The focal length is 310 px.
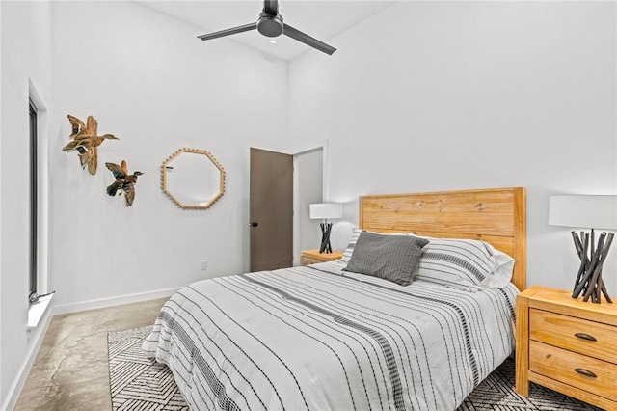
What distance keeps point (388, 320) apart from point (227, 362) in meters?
0.76

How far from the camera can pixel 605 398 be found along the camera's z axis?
1612mm

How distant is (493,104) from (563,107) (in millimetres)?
487

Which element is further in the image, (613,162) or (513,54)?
(513,54)

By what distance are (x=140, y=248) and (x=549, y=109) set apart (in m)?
4.21

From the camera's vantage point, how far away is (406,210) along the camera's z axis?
3.15 meters

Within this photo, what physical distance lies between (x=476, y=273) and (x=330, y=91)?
2966mm

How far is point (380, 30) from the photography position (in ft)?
11.7

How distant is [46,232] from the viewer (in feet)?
9.96

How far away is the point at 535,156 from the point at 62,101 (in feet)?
14.6

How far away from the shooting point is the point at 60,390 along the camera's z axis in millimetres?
1912

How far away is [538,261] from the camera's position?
2.32m

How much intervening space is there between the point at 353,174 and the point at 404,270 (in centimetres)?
181

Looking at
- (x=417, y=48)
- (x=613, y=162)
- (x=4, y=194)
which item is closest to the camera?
(x=4, y=194)

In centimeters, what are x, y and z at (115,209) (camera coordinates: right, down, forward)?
(-220, 5, 356)

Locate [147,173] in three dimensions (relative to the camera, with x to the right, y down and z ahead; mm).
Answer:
(-1937, -390, 3771)

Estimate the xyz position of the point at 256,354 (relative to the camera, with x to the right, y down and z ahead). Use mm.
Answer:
(-199, 575, 1206)

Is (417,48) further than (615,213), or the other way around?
(417,48)

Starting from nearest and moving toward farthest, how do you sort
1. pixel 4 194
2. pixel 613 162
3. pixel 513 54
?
1. pixel 4 194
2. pixel 613 162
3. pixel 513 54

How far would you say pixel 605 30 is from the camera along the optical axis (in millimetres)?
2076

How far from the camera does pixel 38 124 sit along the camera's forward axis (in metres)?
2.98

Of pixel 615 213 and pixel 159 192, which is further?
pixel 159 192

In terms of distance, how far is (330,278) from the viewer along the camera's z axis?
2393mm
